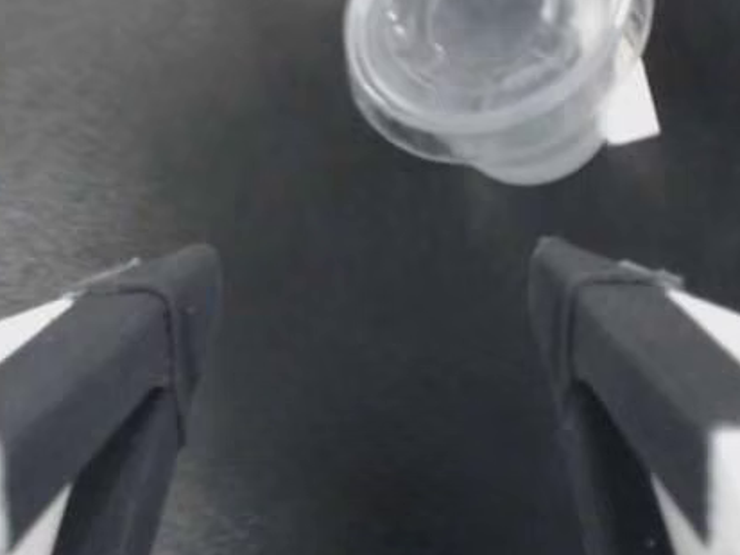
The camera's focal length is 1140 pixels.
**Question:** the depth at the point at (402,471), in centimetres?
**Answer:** 17.6 centimetres

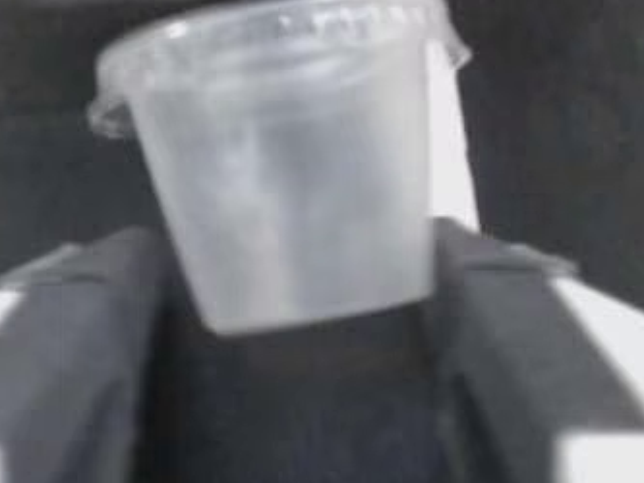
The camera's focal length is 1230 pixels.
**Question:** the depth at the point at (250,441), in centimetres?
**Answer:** 15.5 centimetres

